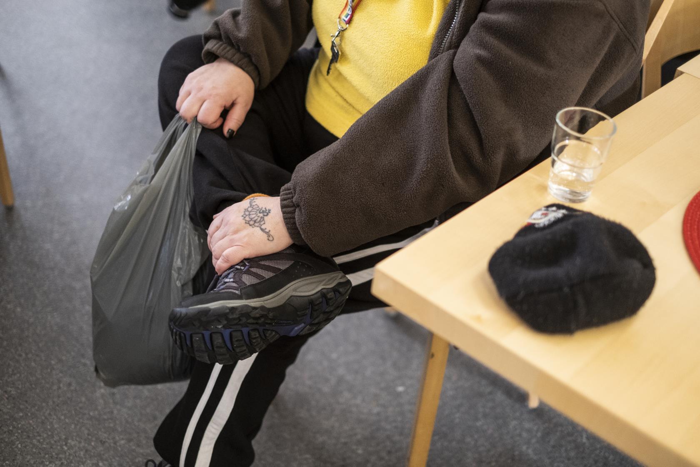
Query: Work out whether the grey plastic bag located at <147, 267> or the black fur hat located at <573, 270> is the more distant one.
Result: the grey plastic bag
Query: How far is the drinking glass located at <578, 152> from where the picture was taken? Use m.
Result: 1.3 metres
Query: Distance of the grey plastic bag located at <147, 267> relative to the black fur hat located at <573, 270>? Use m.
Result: 0.8 metres
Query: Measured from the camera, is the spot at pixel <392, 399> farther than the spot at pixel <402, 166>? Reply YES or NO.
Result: YES
